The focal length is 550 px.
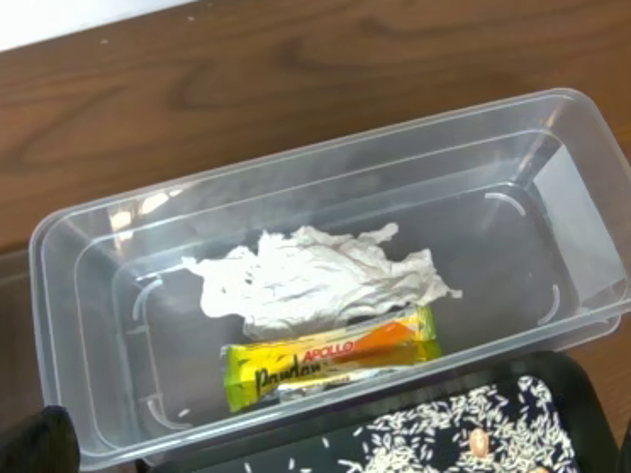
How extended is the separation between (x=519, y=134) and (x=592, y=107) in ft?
0.150

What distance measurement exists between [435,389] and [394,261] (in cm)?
8.7

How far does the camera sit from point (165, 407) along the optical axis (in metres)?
0.353

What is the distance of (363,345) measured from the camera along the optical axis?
345 mm

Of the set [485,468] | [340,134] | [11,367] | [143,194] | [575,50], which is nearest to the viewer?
[143,194]

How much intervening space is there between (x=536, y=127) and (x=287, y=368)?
0.710 ft

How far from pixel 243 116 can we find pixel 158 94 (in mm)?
71

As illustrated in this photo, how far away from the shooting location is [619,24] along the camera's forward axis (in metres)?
0.471

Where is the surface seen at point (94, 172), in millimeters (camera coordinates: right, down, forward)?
(-165, -48, 423)

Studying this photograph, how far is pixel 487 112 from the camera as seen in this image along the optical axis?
32.2 cm

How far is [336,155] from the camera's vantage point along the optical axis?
32.0cm

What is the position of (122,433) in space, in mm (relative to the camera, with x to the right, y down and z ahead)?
(-103, 105, 295)

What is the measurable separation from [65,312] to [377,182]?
0.649 feet

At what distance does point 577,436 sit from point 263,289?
28.8cm

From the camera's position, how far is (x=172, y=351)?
36.5cm

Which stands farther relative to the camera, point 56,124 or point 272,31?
point 272,31

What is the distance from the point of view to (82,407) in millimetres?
268

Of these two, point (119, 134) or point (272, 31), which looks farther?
point (272, 31)

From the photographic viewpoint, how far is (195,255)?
37.4 centimetres

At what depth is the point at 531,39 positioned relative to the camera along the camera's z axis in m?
0.465

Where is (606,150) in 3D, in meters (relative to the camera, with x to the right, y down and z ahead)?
(0.166, -0.049, 0.308)

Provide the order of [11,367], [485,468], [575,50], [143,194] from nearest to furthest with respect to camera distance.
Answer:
[143,194] → [485,468] → [11,367] → [575,50]
